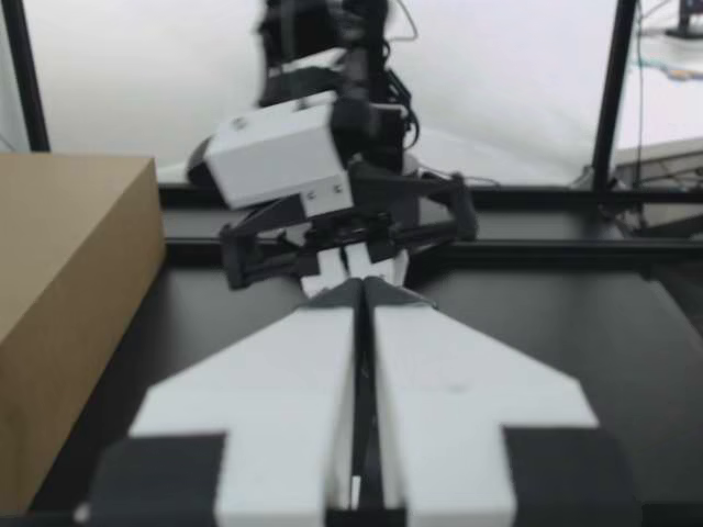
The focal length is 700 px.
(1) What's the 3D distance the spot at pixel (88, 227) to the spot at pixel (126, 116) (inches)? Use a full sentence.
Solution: The spot at pixel (126, 116) lies at a distance from the spot at pixel (88, 227) of about 15.4 in.
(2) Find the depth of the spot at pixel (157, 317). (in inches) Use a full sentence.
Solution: Relative to the camera, the spot at pixel (157, 317) sits at a depth of 26.6 in.
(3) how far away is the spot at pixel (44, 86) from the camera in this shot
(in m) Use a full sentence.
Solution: The spot at pixel (44, 86) has a depth from the camera of 0.874 m.
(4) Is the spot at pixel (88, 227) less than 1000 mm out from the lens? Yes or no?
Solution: Yes.
